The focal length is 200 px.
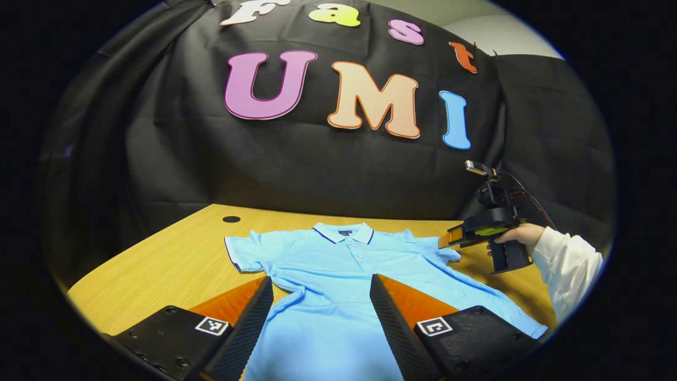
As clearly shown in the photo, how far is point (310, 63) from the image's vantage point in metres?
0.54

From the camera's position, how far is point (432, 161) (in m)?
0.64

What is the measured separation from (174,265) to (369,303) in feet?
1.04

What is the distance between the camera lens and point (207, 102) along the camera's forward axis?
495 millimetres

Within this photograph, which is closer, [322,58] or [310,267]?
[310,267]

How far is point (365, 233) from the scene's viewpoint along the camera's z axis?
1.671ft

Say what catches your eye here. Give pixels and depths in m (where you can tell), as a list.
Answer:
- wooden table (177,266): 0.219 m
- white sleeve cuff (567,266)

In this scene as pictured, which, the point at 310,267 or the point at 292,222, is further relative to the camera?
the point at 292,222

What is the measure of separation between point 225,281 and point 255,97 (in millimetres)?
590

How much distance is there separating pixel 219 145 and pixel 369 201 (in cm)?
54.5

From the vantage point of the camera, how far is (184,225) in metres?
0.37

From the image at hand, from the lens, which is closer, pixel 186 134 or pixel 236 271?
pixel 236 271

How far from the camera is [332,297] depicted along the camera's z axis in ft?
0.76

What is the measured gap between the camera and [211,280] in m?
0.22

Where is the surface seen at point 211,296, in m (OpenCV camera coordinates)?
(-0.167, 0.160, 0.185)

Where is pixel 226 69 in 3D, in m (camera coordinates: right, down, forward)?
(-0.382, -0.493, 0.482)

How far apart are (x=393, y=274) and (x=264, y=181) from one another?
18.93 inches

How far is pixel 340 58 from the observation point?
0.55m
